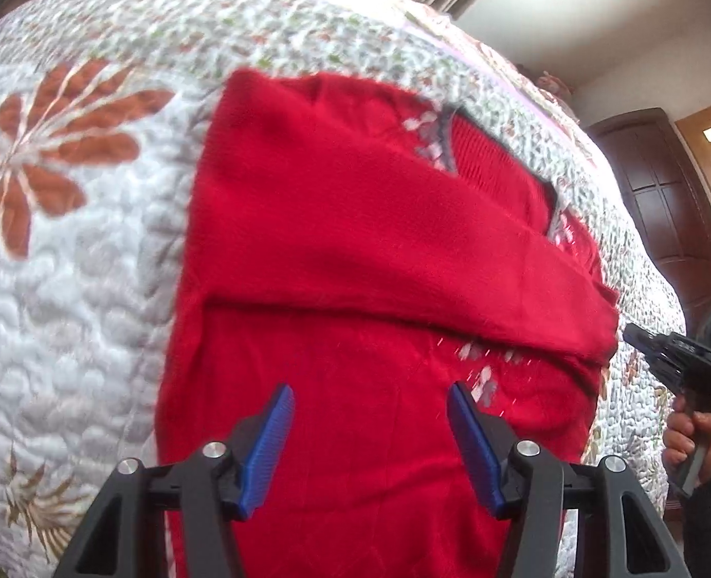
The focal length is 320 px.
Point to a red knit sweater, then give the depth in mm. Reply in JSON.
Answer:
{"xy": [349, 274], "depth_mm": 189}

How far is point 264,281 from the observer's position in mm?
168

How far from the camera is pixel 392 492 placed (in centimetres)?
16.8

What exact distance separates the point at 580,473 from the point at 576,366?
0.280m

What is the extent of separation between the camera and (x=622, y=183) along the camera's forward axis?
99.8cm

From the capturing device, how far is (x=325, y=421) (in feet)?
0.540

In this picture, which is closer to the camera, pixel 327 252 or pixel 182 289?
pixel 182 289

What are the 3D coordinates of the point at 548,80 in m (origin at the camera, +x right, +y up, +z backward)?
(1.071, 1.213, -1.251)

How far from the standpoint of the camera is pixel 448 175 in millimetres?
227

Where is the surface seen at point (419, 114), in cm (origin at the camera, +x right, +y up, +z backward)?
(5.1, 14.5, -22.9)

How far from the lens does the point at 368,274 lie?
0.193 meters

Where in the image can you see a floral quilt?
(77, 274)

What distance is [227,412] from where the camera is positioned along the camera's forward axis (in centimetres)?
14.5

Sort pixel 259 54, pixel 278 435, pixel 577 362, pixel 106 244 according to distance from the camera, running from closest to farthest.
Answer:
pixel 278 435, pixel 106 244, pixel 259 54, pixel 577 362

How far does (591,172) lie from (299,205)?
16.96 inches

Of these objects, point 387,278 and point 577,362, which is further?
point 577,362

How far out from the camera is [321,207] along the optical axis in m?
0.189

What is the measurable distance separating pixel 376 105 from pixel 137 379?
0.805 ft

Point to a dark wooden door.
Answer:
[678,202]

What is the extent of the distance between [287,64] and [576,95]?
2.165 metres
